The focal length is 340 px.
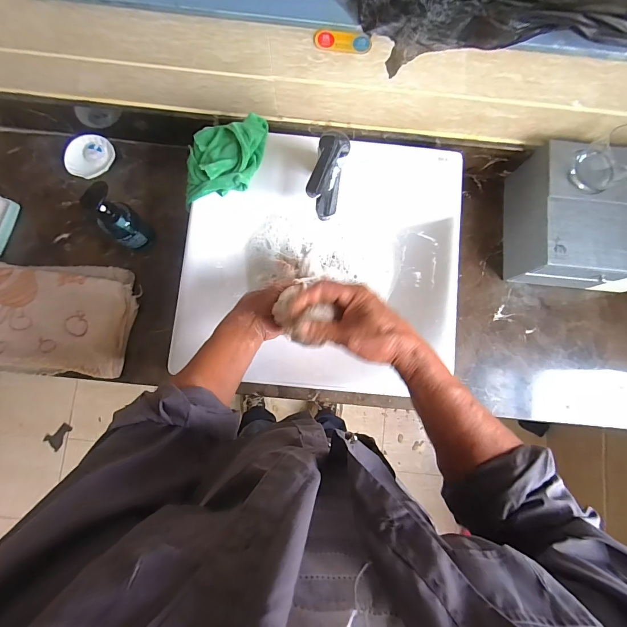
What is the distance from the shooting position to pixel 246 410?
133.0cm

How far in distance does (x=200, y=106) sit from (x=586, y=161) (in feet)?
2.32

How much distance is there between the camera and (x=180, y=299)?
0.59 m

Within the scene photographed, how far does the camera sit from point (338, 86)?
0.57 metres

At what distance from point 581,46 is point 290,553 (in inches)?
24.28

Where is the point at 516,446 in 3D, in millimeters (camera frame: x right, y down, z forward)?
(209, 137, 355)

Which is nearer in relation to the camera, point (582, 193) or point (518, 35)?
point (518, 35)

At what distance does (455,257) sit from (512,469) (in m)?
0.36

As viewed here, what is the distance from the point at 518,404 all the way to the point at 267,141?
71.5cm

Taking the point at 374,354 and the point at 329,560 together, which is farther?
the point at 374,354

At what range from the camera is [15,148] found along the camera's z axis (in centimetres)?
82.8

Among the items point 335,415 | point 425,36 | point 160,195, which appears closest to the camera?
point 425,36

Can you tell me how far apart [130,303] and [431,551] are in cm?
68.8

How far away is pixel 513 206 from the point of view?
72.2cm

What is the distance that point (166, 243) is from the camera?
0.75 meters

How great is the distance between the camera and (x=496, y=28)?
0.41 meters

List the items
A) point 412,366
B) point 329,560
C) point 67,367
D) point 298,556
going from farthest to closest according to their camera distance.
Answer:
1. point 67,367
2. point 412,366
3. point 329,560
4. point 298,556

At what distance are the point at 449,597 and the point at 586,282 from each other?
668 millimetres

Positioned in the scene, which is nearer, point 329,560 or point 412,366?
point 329,560

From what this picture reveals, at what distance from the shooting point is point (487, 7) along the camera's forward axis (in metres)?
0.40

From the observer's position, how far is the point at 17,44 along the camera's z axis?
0.59m

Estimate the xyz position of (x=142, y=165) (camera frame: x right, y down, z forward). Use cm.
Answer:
(-39.7, -34.4, 79.8)

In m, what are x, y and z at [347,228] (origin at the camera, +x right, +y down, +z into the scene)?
(0.066, -0.163, 0.661)
